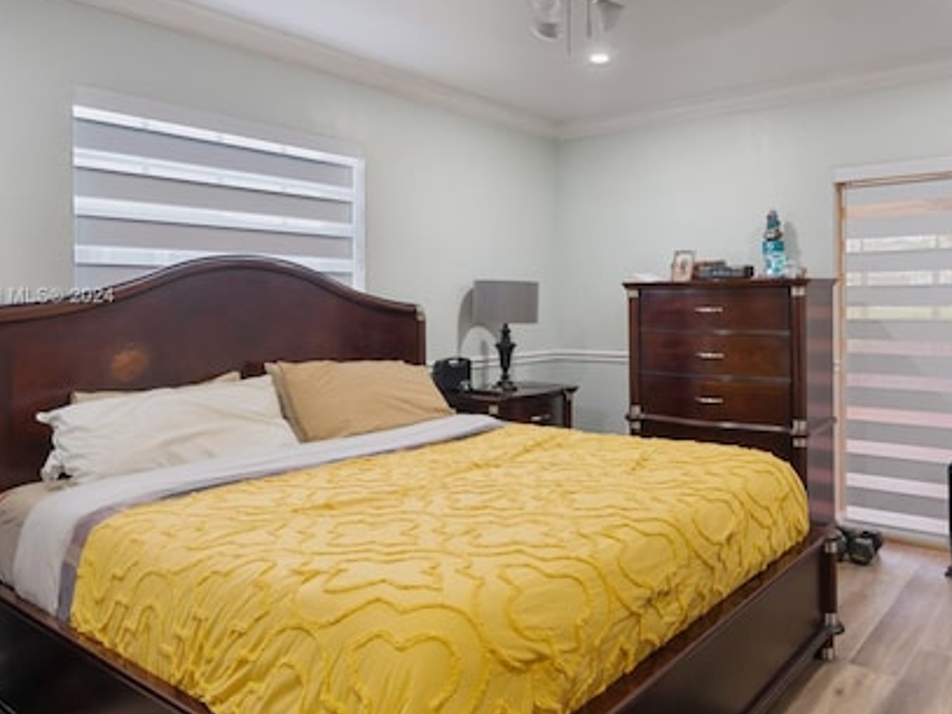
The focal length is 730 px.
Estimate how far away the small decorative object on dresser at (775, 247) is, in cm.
419.5
